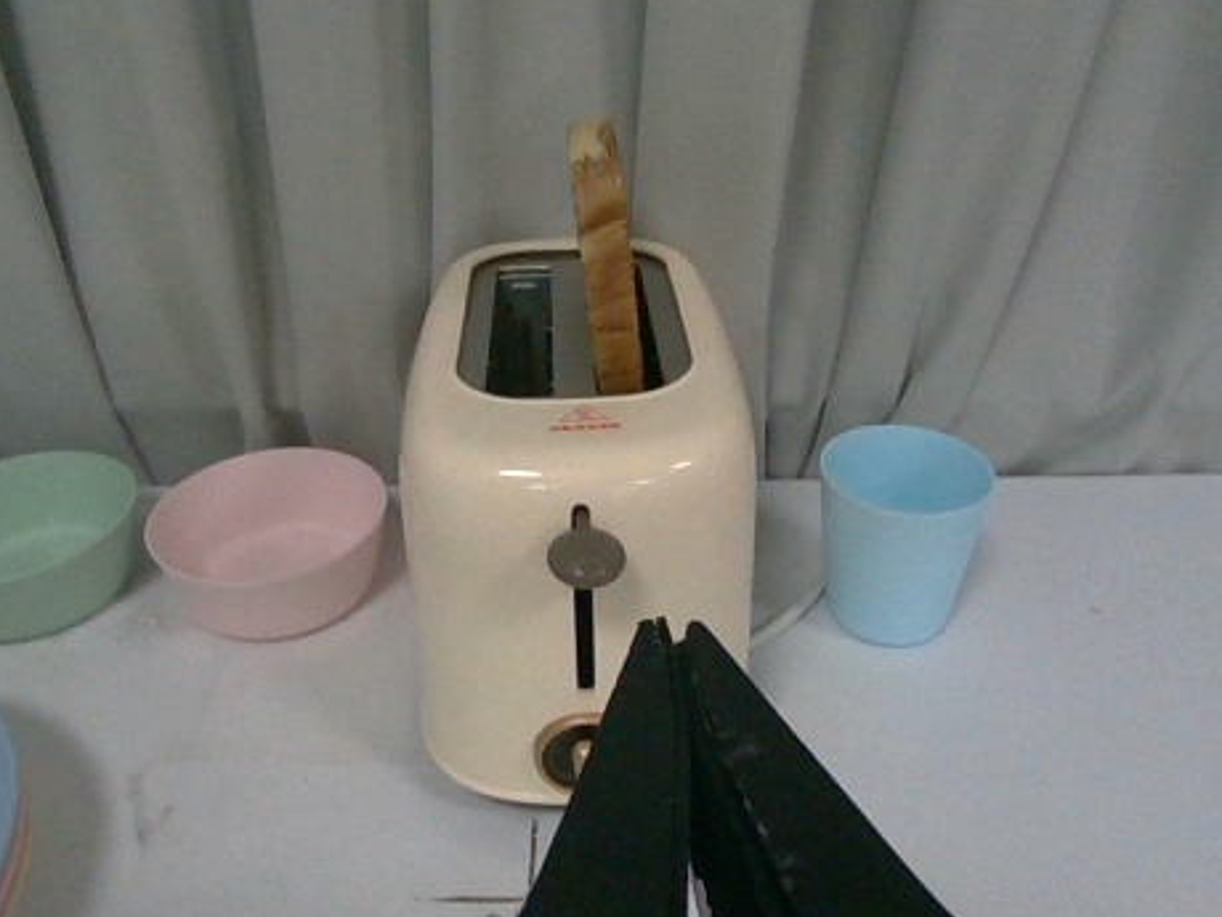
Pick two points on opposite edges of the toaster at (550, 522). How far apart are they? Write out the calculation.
Physical size ≈ 12.2 cm
Endpoints: (405, 522), (753, 522)
Apparent size = 753 − 405 = 348 px
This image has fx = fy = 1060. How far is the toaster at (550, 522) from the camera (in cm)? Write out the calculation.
Distance = focal length × physical size ÷ apparent size = 1060 × 12.2 ÷ 348 = 37.2 cm
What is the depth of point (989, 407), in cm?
58.5
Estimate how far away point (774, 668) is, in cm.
48.5
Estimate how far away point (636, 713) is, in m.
0.084
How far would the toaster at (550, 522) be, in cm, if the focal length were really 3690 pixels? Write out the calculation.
Distance = focal length × physical size ÷ apparent size = 3690 × 12.2 ÷ 348 = 129.4 cm
